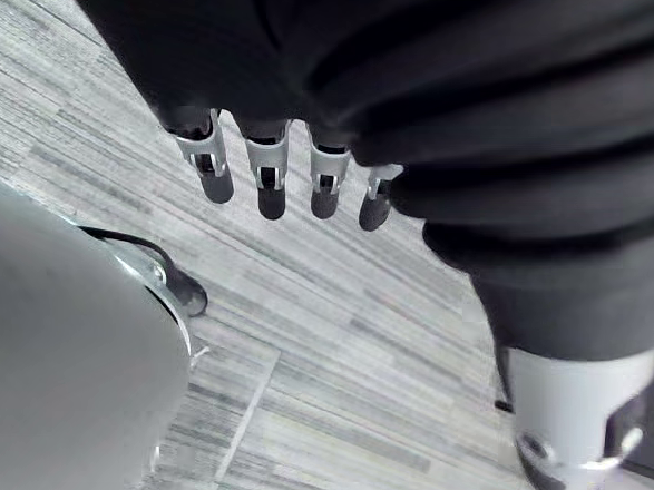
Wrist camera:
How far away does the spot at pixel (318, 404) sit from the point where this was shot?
Close to 0.663m.
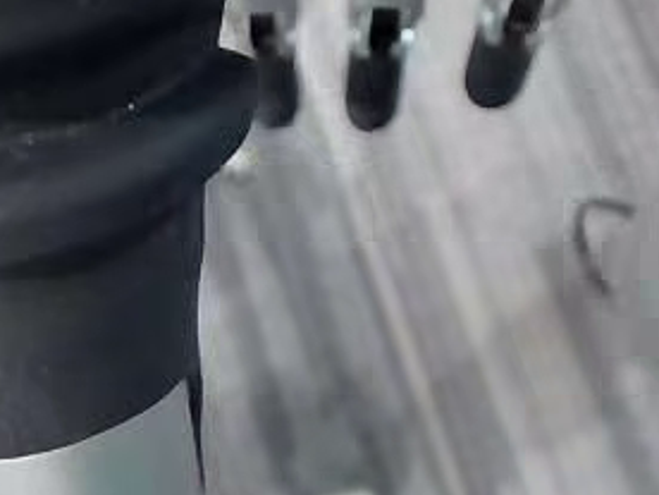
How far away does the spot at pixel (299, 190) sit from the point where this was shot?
Close to 0.713m.
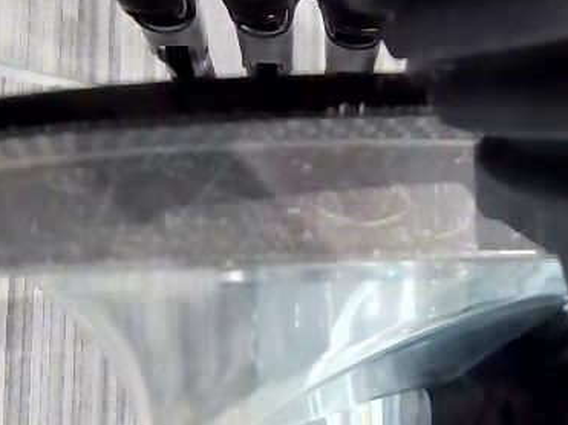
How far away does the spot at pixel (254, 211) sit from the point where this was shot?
Close to 0.109m.
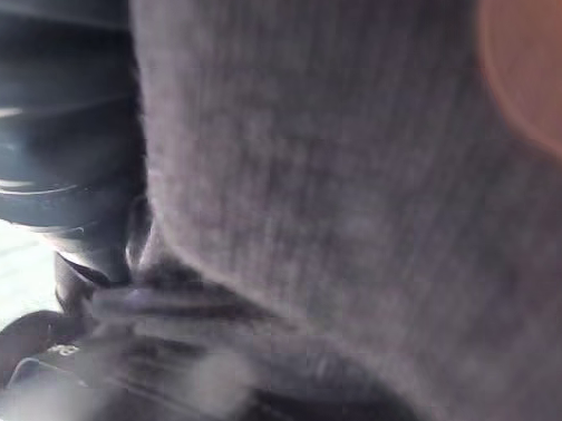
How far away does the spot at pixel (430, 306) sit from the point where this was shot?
Close to 0.091m.
